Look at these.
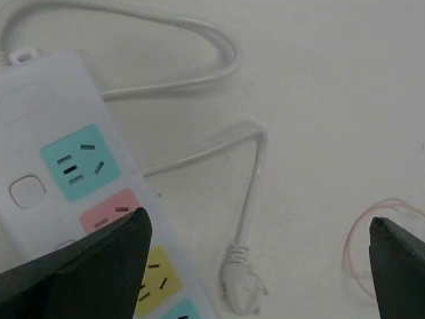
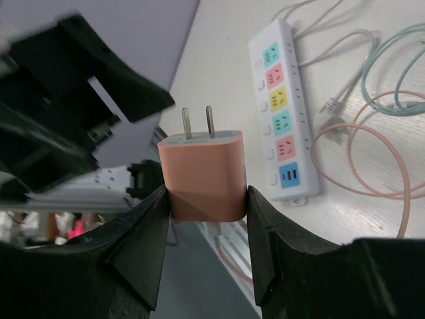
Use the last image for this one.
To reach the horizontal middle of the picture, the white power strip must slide left.
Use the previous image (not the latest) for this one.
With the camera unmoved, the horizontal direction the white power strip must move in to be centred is right.
